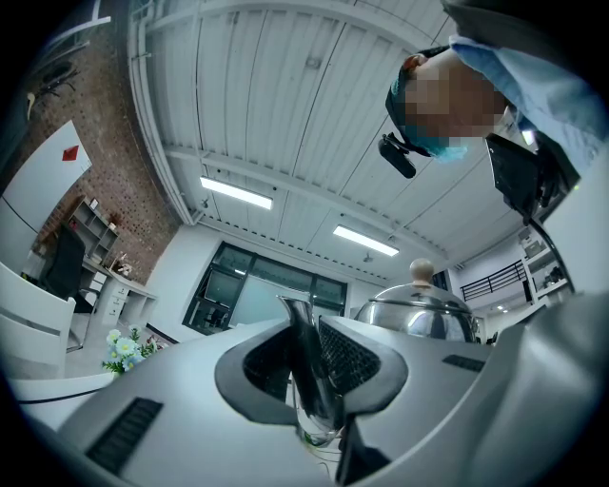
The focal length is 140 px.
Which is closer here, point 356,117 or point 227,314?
point 356,117

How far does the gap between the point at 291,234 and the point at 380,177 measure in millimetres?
2014

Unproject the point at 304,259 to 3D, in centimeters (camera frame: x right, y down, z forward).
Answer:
(-6.0, 31.7, 344.2)

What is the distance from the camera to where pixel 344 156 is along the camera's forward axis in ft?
4.926

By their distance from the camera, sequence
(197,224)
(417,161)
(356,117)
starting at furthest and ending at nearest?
(197,224)
(417,161)
(356,117)

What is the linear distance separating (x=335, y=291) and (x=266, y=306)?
1.811 m

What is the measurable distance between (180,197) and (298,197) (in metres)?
2.322

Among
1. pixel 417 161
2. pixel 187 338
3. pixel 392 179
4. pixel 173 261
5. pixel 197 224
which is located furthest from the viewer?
pixel 197 224

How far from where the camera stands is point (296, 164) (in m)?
1.720

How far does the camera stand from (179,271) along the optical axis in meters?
2.542

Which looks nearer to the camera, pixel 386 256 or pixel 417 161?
pixel 417 161

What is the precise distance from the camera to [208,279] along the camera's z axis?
9.641ft

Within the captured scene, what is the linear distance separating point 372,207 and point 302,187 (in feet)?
3.535

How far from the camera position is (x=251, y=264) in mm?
3372

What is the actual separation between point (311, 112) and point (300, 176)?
2.696 ft

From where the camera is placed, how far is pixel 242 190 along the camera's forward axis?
1.790 m

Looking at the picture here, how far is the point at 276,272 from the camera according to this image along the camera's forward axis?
3.506m

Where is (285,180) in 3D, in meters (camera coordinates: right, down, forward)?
(-0.284, -0.872, 1.798)

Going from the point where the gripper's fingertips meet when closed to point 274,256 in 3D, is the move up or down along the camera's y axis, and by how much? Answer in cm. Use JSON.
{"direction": "down", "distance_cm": 20.3}

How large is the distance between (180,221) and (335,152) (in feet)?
12.324

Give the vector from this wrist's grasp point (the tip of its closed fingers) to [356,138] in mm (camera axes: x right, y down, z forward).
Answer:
(517, -1213, 1187)

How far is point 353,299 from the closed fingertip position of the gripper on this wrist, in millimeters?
3765

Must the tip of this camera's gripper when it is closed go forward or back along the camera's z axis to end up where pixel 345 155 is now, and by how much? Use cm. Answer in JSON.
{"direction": "forward", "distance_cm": 138.0}

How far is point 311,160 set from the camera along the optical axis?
5.363 feet

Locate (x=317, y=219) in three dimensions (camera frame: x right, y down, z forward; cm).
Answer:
(17.3, -47.2, 249.8)

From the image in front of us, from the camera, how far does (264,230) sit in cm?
318.4

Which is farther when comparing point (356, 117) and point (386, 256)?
point (386, 256)
